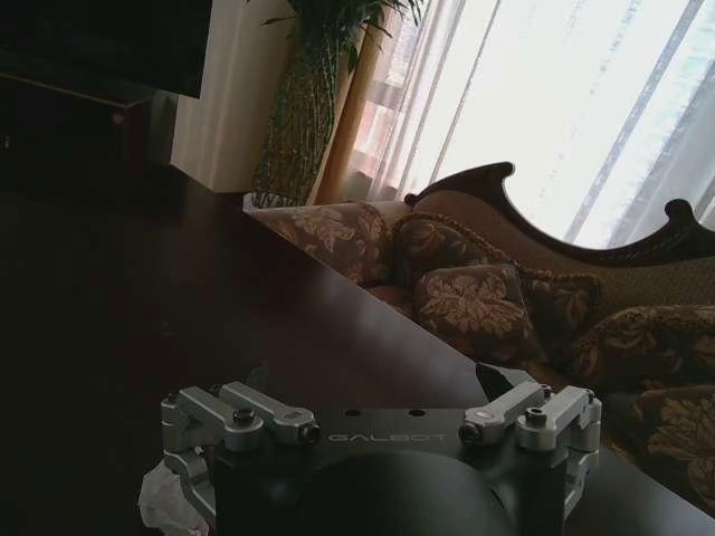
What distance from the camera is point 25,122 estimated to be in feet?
6.279

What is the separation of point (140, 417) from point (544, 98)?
216.5 cm

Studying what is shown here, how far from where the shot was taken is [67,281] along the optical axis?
0.384 meters

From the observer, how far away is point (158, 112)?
2391 millimetres

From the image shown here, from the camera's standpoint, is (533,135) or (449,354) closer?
(449,354)

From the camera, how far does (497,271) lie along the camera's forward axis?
4.438 feet

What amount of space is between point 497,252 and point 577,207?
31.18 inches

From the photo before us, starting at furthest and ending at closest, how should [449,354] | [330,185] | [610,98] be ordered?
[330,185]
[610,98]
[449,354]

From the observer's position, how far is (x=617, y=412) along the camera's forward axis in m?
1.065

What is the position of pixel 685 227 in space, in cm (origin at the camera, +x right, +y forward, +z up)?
(99.1, 129.5, 13.0)

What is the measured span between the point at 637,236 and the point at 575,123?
0.558 meters

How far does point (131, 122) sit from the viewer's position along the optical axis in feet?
6.725

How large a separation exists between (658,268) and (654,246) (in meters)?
0.072

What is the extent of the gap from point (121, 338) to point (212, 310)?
0.086 meters

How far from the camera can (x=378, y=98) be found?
2.573 m

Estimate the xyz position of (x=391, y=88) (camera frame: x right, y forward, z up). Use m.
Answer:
(0.219, 2.502, 1.047)

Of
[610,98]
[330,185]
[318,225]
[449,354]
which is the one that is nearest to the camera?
[449,354]

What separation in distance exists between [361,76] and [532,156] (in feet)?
3.484

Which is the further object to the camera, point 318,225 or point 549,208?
point 549,208

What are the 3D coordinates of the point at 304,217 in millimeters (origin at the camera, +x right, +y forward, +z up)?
(-153, 1369, 168)

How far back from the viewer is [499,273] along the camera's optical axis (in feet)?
4.423

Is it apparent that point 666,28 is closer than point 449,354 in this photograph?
No

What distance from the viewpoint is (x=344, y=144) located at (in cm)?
262.0
